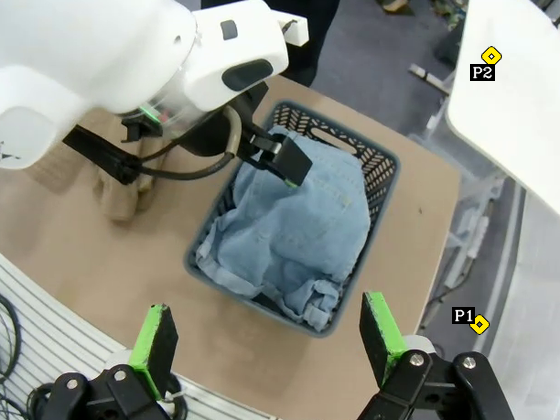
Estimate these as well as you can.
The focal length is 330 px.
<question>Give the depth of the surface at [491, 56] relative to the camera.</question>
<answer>0.826 m.</answer>
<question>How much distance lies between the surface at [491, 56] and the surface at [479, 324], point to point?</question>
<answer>1.358 m.</answer>
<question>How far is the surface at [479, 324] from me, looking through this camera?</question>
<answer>1.500 m.</answer>
